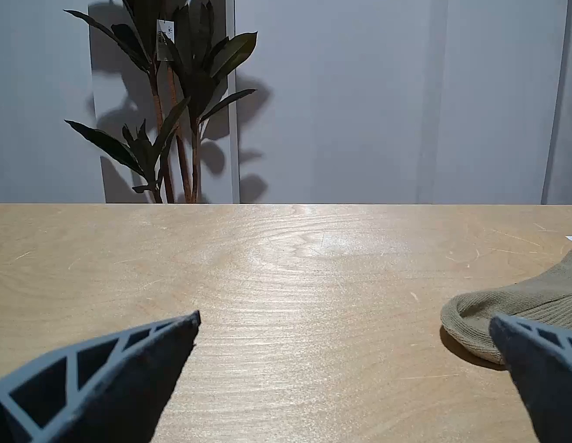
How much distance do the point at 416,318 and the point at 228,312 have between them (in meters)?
0.119

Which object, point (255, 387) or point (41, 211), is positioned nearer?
point (255, 387)

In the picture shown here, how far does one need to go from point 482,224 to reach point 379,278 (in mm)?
163

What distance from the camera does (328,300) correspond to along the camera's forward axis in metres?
0.284

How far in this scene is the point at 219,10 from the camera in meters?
1.440

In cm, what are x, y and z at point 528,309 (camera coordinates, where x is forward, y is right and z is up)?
(24.9, 15.3, -5.8)

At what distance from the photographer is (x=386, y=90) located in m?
1.696

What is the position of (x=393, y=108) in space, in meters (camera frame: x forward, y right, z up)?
(1.721, 0.445, 0.478)

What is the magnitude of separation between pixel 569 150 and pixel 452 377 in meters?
2.015

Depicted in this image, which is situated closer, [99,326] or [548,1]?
[99,326]

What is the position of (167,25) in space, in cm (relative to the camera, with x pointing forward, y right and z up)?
(132.8, -38.6, 61.7)

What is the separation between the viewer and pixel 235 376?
0.219 metres

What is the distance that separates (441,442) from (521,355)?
10.5 centimetres

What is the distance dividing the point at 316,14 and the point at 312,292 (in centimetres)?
158.0

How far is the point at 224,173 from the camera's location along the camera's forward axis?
1.671 metres

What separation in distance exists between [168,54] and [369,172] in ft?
3.059

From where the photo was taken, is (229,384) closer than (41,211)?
Yes

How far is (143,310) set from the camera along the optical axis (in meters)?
0.281

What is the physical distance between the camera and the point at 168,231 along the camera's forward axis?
1.328 ft

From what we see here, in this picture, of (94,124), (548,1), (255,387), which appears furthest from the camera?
(94,124)

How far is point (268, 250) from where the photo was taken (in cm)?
36.2

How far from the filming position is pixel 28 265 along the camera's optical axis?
1.119 feet

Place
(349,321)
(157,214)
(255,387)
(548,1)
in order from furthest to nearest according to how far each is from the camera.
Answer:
(548,1) > (157,214) > (349,321) > (255,387)
